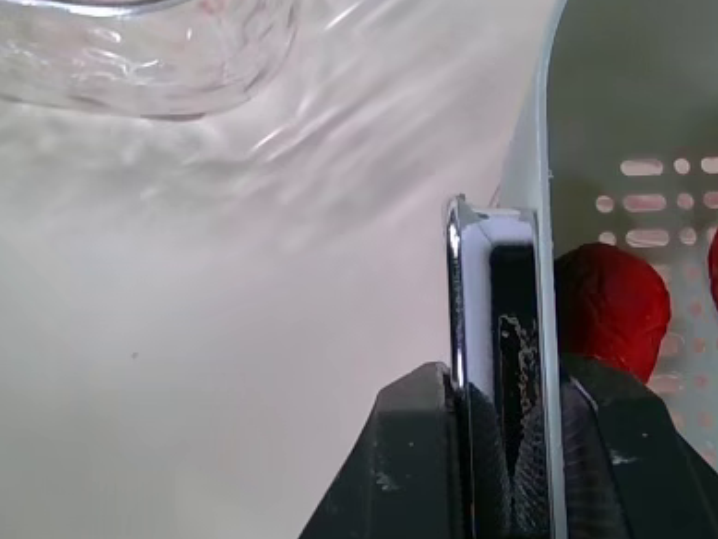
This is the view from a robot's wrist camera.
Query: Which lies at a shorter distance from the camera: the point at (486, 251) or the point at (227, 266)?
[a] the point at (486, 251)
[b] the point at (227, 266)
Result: a
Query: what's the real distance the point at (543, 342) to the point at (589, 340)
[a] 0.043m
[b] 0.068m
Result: a
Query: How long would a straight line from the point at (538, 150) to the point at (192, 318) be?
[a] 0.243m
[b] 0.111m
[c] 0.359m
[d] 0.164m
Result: d
